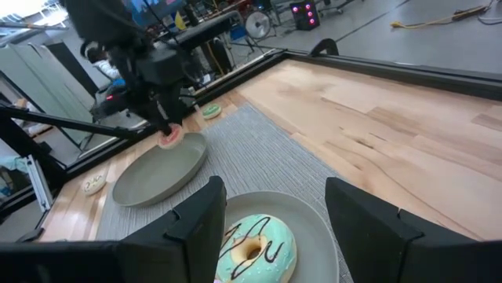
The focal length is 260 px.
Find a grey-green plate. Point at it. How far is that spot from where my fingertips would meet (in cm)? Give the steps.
Where the fingertips would meet: at (276, 186), depth ≈ 10.9 cm
Grey-green plate: at (165, 168), depth ≈ 49.2 cm
Forward = object depth - fingertip depth = 49.2 - 10.9 = 38.3 cm
Right of the fingertips ≈ -17.8 cm
Down from the fingertips ≈ 3.1 cm
Total distance = sqrt(forward^2 + right^2 + down^2) = sqrt(38.3^2 + (-17.8)^2 + 3.1^2) = 42.3 cm
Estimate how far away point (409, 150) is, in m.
0.299
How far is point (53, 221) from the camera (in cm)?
52.5
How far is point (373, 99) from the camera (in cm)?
41.3
